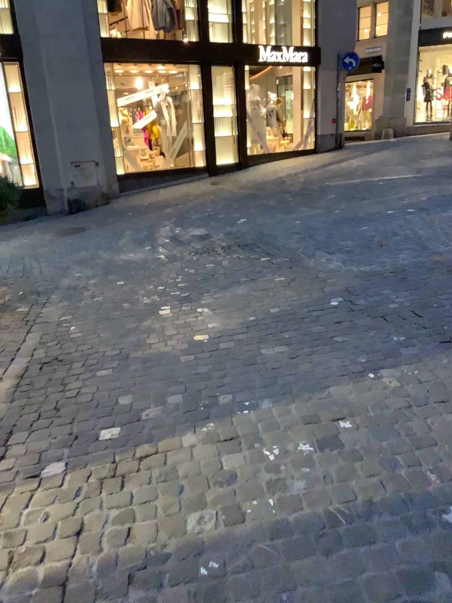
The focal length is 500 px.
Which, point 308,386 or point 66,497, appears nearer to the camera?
point 66,497

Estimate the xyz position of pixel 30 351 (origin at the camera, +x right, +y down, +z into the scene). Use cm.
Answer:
(-140, 40, 361)

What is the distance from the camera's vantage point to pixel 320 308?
146 inches

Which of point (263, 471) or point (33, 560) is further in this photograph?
point (263, 471)

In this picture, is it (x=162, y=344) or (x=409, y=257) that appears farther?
(x=409, y=257)

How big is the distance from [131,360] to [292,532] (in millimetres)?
1799

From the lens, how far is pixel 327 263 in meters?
4.82

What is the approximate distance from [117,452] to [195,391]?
0.60 m

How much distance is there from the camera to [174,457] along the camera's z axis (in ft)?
7.10

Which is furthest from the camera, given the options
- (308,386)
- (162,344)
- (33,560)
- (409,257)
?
(409,257)

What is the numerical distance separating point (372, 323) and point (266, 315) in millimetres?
772

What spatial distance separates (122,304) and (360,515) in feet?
10.2

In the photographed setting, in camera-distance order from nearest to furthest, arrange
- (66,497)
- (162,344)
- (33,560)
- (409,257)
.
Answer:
(33,560) < (66,497) < (162,344) < (409,257)

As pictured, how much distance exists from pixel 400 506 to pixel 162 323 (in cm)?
242

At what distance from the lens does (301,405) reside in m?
2.44

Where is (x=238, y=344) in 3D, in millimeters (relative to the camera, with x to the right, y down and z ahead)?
(83, 319, 3266)

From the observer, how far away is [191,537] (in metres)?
1.71

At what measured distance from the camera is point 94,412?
2.63 m

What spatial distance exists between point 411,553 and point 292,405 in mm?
991

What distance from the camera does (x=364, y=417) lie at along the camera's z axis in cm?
227

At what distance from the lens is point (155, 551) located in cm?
166

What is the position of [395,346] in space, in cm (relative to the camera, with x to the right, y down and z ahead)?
(100, 30, 293)

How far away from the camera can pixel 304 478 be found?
1.92 meters
